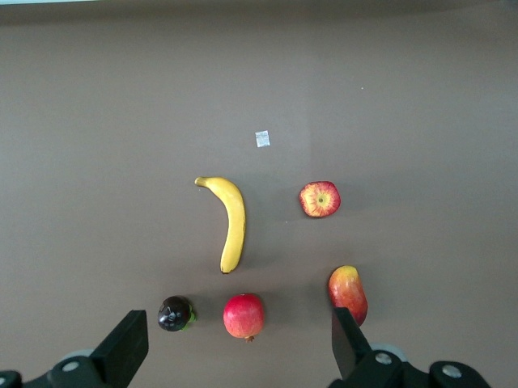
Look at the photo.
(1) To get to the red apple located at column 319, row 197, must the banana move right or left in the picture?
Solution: right
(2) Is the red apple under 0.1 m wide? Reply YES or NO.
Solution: YES
